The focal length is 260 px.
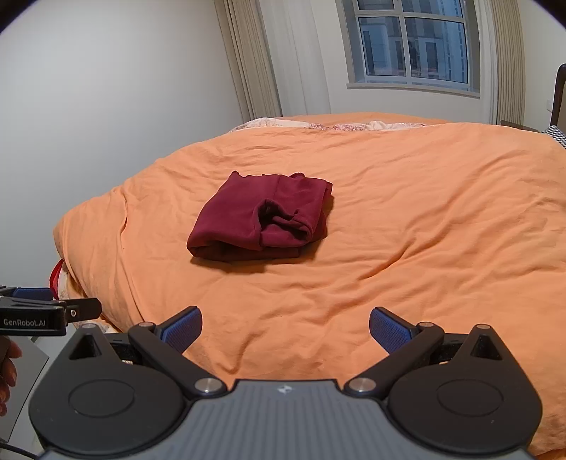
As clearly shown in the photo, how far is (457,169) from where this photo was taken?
0.517 m

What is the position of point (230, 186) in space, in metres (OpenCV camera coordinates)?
(-0.127, -0.139, 0.561)

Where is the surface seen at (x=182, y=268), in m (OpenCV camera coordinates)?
(-0.196, 0.035, 0.464)

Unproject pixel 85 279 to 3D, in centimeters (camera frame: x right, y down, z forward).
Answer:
(-50.2, 7.6, 51.0)

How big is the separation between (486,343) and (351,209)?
45.7 centimetres

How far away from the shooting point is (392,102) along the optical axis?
2193 mm

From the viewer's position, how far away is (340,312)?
336mm

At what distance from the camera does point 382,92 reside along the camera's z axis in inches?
85.92

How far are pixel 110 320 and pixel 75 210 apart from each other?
1.825ft

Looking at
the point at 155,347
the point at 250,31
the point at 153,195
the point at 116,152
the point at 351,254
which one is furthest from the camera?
the point at 250,31

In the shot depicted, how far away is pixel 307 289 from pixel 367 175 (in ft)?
1.184

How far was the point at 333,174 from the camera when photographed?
62.8cm

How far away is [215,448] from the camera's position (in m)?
0.038

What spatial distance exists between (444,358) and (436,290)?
0.286m

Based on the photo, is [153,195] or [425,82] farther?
[425,82]

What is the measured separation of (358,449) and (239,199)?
0.502 m

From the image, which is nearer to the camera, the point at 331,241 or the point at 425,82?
the point at 331,241

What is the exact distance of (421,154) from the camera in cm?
62.1

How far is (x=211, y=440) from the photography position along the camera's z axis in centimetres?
3.9

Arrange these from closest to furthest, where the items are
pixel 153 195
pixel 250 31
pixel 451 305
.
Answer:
pixel 451 305 → pixel 153 195 → pixel 250 31

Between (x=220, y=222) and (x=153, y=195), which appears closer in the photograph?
(x=220, y=222)

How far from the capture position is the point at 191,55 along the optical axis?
74.62 inches

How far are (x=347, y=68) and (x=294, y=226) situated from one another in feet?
8.470
